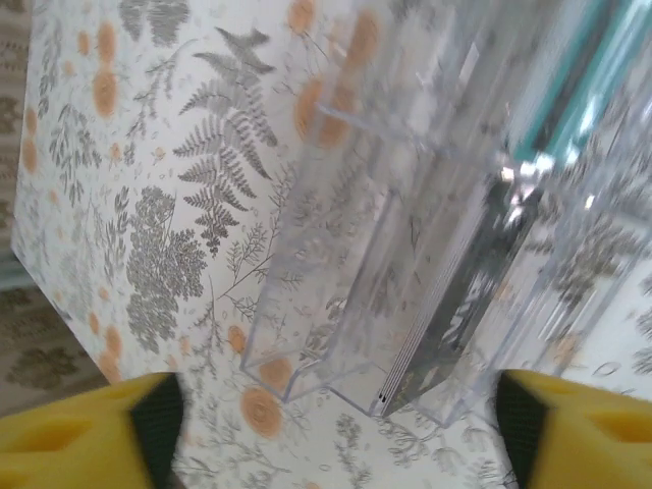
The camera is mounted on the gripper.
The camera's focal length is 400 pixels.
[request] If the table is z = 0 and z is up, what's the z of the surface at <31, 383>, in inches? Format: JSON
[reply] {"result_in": 1.4}
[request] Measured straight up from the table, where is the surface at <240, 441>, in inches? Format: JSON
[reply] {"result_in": 0.0}
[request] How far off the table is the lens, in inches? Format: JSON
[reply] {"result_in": 7.8}
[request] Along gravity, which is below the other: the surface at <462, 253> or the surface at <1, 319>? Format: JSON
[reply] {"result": "surface at <1, 319>"}
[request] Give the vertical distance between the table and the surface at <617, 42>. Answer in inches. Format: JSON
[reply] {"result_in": 1.9}
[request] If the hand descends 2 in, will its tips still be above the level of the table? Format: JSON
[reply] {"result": true}
